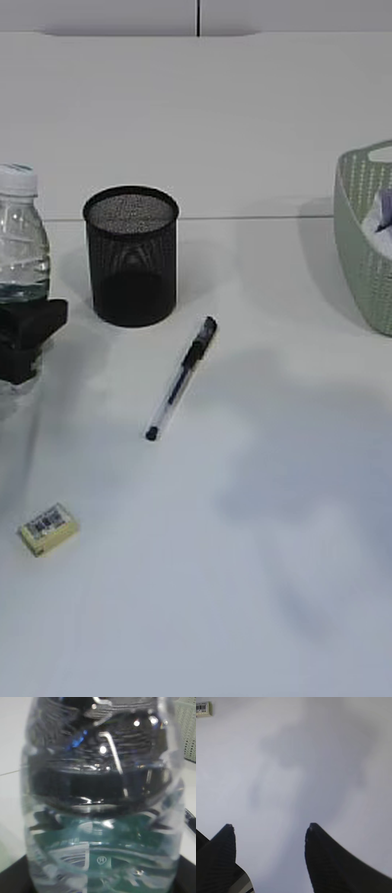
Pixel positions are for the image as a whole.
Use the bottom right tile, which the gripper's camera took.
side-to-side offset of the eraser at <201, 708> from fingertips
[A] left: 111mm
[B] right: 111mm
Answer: A
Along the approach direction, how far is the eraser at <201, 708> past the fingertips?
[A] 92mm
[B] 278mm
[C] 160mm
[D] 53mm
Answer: B
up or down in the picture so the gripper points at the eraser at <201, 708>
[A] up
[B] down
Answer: A
